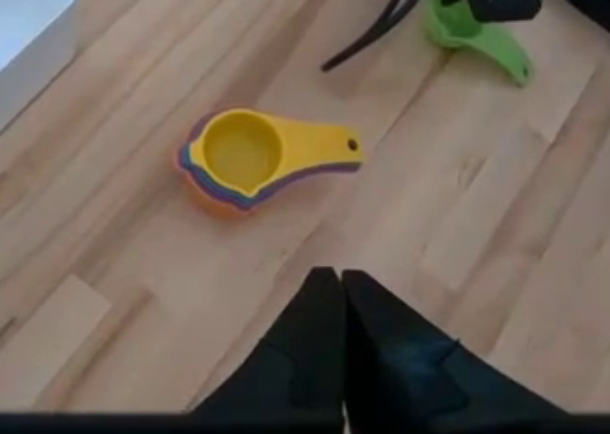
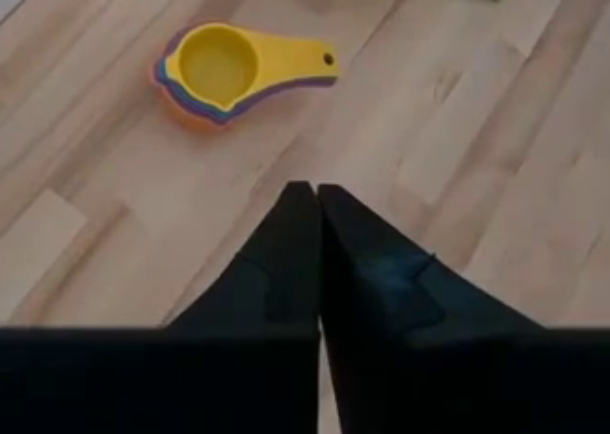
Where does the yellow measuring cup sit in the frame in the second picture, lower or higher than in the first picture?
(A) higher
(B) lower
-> (A) higher
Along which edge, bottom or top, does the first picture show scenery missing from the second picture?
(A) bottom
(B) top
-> (B) top
